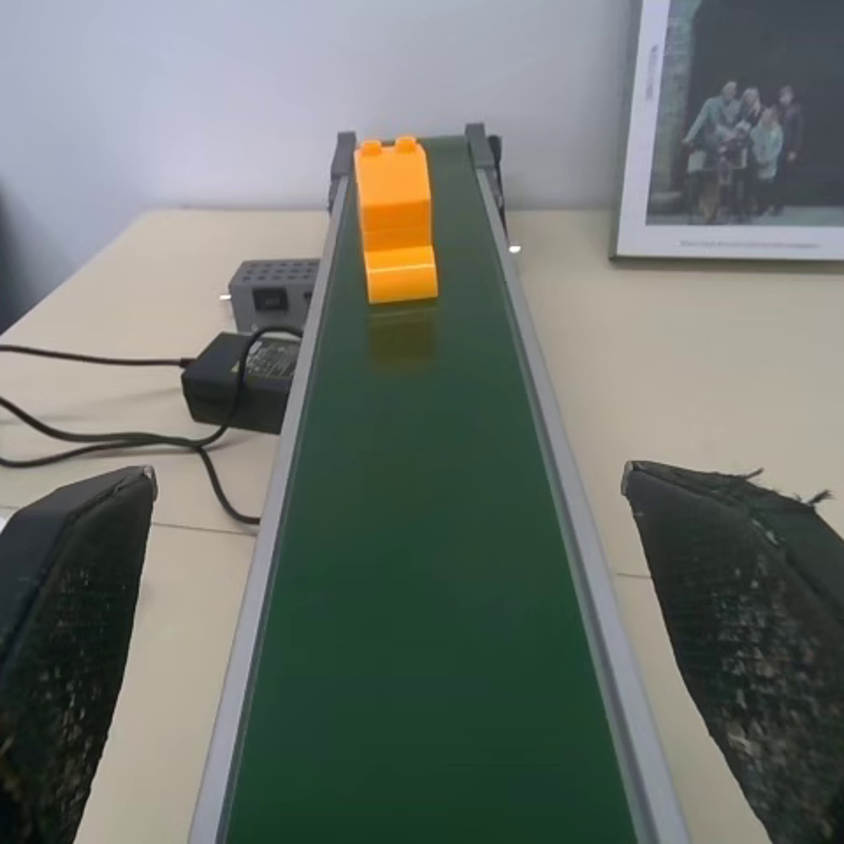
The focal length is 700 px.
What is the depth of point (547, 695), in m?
0.161
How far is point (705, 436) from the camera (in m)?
0.340
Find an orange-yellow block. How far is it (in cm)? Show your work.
Location: (392, 174)
Edge pixels: (389, 146), (403, 300)
Size in the image = sqrt((403 - 389)**2 + (300 - 146)**2) = 155 px
Actual size ~ 7.9 cm
Distance = focal length * actual size / size in the image = 700 * 7.9 / 155 = 35.7 cm
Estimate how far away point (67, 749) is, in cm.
6.9
